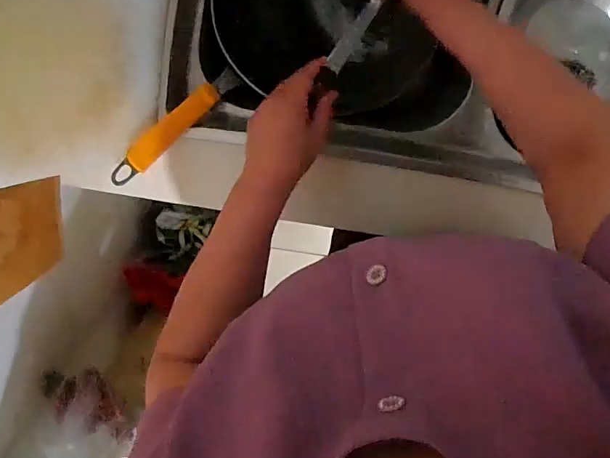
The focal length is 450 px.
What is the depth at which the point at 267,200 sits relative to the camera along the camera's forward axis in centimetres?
40.3

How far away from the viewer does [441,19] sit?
0.382 metres

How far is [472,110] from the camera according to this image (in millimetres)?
516

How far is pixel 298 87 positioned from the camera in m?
0.407

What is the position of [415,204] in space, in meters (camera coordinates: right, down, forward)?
(0.123, -0.028, 0.486)

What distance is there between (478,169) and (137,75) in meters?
0.416

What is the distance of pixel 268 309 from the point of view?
30.4 centimetres

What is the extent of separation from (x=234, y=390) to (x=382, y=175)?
0.323 m

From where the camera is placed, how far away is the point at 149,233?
1145 mm

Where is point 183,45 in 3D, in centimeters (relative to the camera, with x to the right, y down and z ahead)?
(-16.0, -22.7, 51.2)

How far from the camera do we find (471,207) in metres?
0.471

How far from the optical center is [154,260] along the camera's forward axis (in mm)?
1204

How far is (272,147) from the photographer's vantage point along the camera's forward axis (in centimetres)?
40.5

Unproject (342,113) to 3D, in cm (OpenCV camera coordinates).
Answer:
(5.5, -17.7, 66.5)
